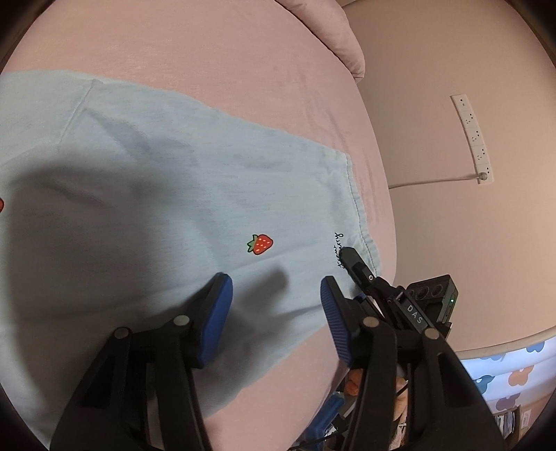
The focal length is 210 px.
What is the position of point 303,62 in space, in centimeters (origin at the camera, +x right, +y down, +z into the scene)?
(3.8, -24.7, 24.9)

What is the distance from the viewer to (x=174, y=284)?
9.1 centimetres

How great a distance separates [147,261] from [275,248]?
0.292 feet

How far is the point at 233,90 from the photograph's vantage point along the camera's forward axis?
139 millimetres

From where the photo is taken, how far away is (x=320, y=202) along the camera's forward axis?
0.21 m

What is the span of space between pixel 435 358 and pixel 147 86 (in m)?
0.18

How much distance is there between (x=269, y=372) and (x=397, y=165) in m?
0.88

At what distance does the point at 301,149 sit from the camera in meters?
0.19

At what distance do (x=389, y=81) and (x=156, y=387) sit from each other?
43.76 inches

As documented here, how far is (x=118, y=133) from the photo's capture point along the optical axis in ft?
0.24

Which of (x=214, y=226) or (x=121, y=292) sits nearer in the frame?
(x=121, y=292)

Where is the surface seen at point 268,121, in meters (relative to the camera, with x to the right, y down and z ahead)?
(-0.009, -0.091, 0.168)

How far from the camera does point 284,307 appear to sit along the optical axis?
150 mm

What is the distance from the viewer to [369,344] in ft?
0.22

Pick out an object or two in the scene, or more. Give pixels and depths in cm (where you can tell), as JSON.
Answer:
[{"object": "smooth pink cotton sheet", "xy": [215, 45]}, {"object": "white power strip", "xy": [474, 137]}, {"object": "gathered elastic waistband", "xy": [361, 221], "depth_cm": 28.7}]

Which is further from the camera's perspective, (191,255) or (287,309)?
(287,309)

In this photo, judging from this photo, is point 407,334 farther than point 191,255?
No

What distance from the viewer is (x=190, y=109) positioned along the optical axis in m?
0.11
